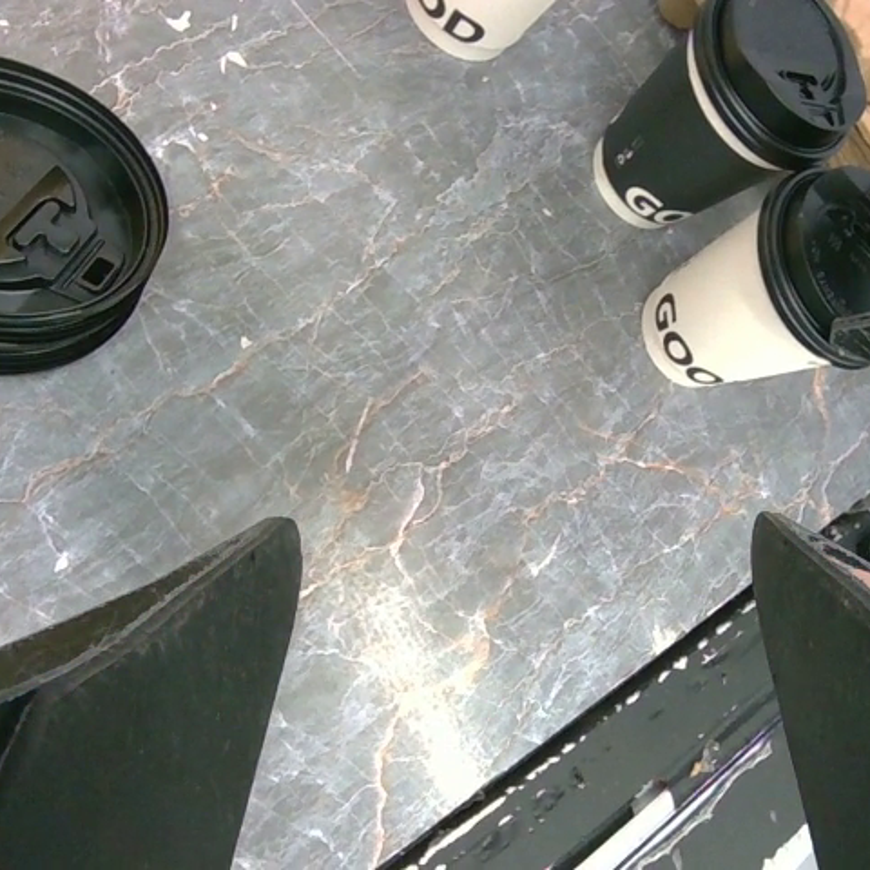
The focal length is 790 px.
tcp to the black lid located at column 843, row 245 along the approach axis, how far
[centimetres]
Answer:
Approx. 18.4 cm.
gripper pushed 60 cm where it points... still short of the coffee cup located at column 747, row 107? Reply YES or NO.
Answer:
NO.
Test item: indicate whether the black lid located at column 843, row 245 is located left or right of the gripper.
Answer:
Right.
how much to nudge the hand left or right for the coffee cup located at column 747, row 107
[centimetres]
Answer:
Right by 9.4 cm.
